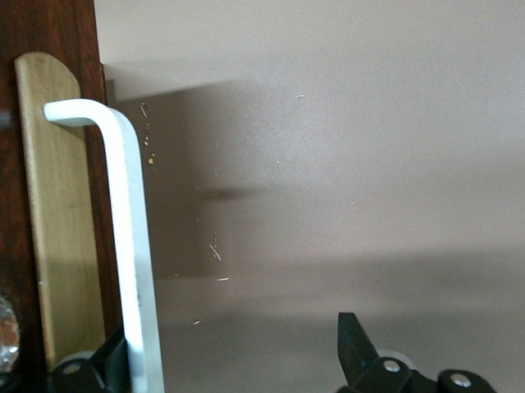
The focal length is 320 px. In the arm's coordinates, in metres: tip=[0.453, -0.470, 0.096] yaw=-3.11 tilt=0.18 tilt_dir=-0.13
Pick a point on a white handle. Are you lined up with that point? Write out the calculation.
White handle: at (70, 112)
Spot straight below the gripper: (275, 265)
Gap right in the image: about -0.060 m
Gap up in the image: about 0.101 m
Image right, in the arm's axes = (cos(yaw), sin(yaw)) = (cos(-3.11), sin(-3.11)) = (-1.000, -0.032)
Image up, in the arm's axes = (-sin(yaw), cos(yaw)) = (0.032, -1.000)
Move = gap right * image right + gap up * image up = -0.060 * (-1.000, -0.032) + 0.101 * (0.032, -1.000) = (0.063, -0.099) m
New position = tip + move = (0.453, -0.470) + (0.063, -0.099) = (0.516, -0.569) m
Length of the move = sqrt(0.063^2 + (-0.099)^2) = 0.117 m
Lined up (within 0.02 m)? 0.117 >= 0.02, so no
